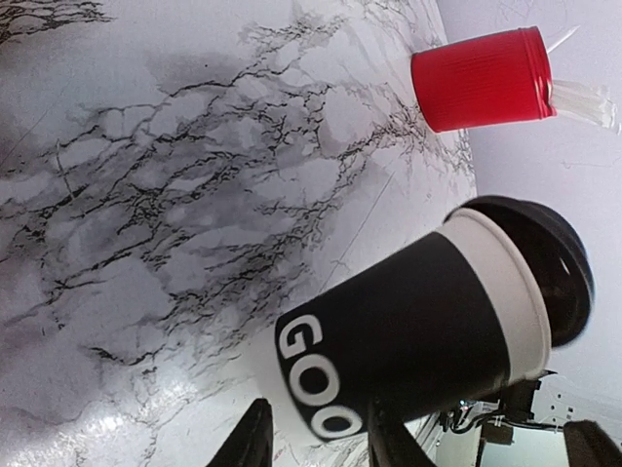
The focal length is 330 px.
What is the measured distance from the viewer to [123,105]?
4.39 inches

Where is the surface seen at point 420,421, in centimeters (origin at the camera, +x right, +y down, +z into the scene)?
(12.8, 22.0, 32.8)

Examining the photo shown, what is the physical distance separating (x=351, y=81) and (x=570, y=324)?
0.218 m

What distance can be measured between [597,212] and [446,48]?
0.422 metres

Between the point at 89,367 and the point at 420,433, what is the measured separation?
36.6cm

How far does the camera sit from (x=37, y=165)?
0.087m

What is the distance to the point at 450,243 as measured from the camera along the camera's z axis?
12.2 cm

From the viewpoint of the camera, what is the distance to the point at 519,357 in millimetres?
105

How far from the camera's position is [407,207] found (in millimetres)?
298

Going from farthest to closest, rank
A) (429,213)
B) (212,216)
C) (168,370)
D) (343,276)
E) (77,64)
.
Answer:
(429,213), (343,276), (212,216), (168,370), (77,64)

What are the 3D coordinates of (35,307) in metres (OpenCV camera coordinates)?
(-0.096, 0.025, 0.085)

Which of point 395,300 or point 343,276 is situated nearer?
point 395,300

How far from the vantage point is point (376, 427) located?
7.6 centimetres

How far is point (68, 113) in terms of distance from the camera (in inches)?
3.73

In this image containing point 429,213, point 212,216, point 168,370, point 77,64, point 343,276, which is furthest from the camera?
point 429,213

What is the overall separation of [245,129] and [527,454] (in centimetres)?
325.1

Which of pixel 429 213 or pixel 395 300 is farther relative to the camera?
pixel 429 213

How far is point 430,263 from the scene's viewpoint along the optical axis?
0.119 metres

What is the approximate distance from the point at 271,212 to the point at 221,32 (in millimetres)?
101

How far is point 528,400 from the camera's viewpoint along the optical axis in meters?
0.352

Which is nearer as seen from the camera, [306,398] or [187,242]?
[306,398]

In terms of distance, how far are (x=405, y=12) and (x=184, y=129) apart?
36.2 centimetres

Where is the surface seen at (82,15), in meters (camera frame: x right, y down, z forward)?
(-0.094, -0.090, 0.092)
